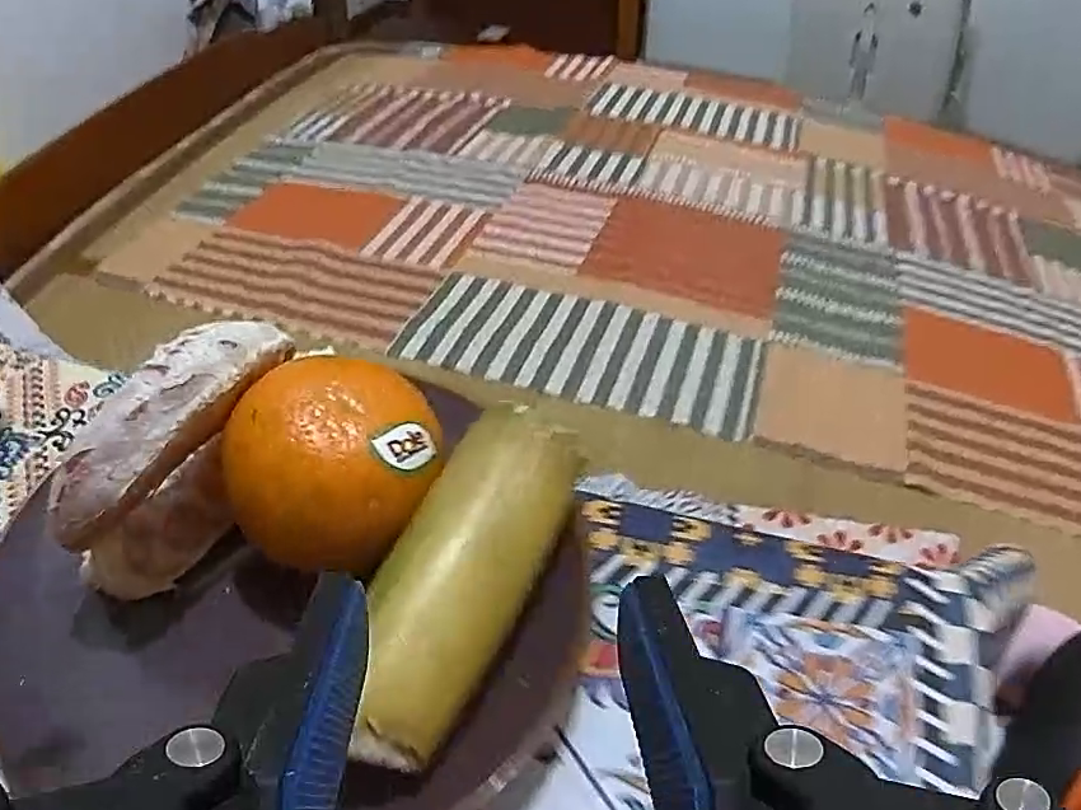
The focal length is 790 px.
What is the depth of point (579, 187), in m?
0.84
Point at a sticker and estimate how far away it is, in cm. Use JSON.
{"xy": [406, 446], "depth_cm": 21.8}
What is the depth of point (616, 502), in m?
0.28
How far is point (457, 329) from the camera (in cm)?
65.7
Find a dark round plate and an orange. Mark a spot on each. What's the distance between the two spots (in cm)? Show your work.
Dark round plate: pixel (80, 677), depth: about 21.0 cm
Orange: pixel (335, 446), depth: about 21.1 cm
Offset across the image: about 11.1 cm
Depth offset = 21.1 - 21.0 = 0.1 cm
Total distance = sqrt(offset across the image^2 + depth offset^2) = sqrt(11.1^2 + 0.1^2) = 11.1 cm
